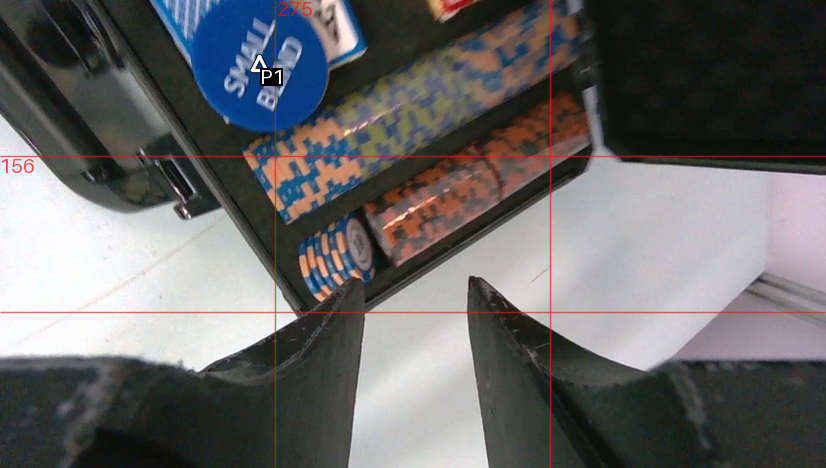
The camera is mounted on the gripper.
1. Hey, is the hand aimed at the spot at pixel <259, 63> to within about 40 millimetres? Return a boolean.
false
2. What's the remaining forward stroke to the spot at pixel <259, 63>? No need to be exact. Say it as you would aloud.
sixty-five millimetres
